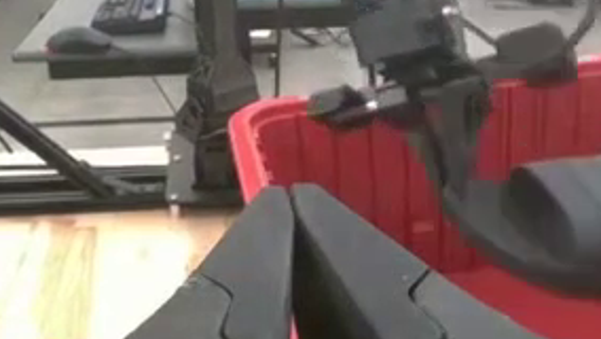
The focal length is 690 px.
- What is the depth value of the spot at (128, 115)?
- 298.7 centimetres
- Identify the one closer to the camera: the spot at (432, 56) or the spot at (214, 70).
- The spot at (432, 56)
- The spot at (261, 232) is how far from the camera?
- 8.8 centimetres
